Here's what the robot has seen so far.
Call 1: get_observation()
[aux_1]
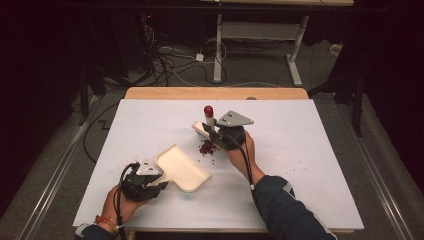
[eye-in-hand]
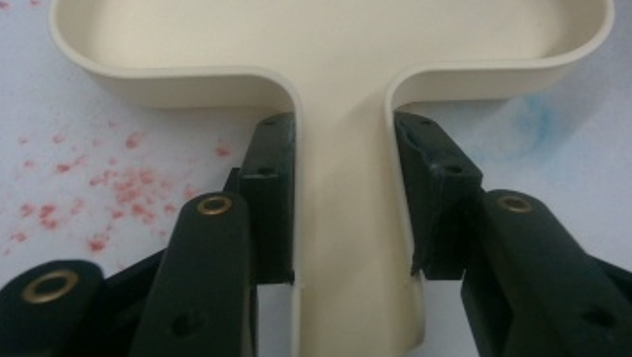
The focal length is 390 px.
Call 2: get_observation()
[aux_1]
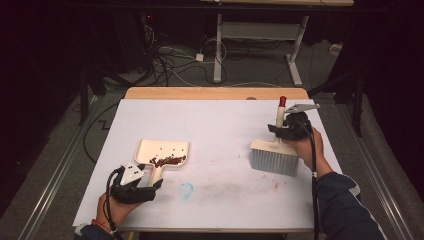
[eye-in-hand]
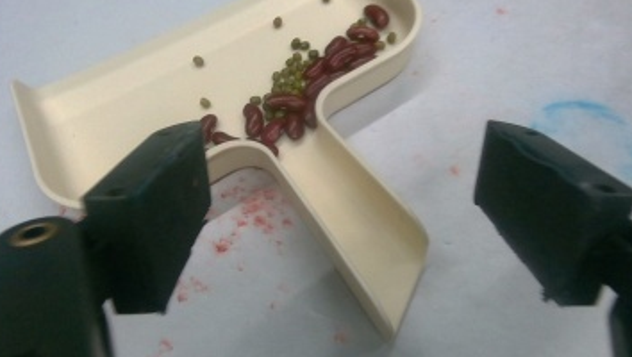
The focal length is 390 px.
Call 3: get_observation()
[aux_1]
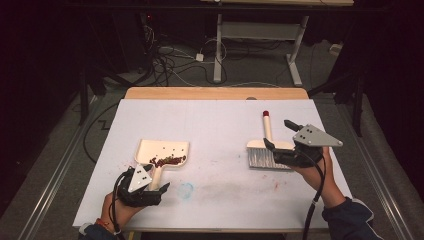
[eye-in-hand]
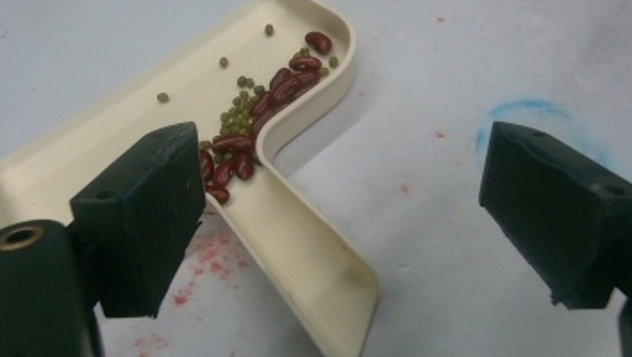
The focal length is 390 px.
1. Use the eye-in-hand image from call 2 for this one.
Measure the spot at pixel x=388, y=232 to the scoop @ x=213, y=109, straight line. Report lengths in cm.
about 9.7 cm
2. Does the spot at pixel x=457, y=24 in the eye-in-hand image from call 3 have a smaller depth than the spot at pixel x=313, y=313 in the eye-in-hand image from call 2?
no
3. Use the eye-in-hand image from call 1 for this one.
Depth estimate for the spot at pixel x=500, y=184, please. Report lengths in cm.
about 13.4 cm
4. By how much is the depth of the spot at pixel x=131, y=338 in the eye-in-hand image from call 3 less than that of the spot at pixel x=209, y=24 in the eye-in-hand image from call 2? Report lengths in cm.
6.9 cm
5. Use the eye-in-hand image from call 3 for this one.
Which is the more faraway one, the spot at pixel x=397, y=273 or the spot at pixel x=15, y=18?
the spot at pixel x=15, y=18
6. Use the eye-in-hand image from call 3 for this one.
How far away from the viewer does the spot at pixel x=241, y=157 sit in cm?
about 16.7 cm
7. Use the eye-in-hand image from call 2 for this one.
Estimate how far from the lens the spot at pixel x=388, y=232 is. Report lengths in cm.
about 14.1 cm
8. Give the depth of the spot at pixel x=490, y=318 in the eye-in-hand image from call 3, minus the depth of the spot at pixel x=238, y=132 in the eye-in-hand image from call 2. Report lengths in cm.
-4.9 cm
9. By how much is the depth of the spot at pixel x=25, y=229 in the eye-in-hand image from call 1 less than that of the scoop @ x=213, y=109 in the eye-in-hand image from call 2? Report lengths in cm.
4.7 cm
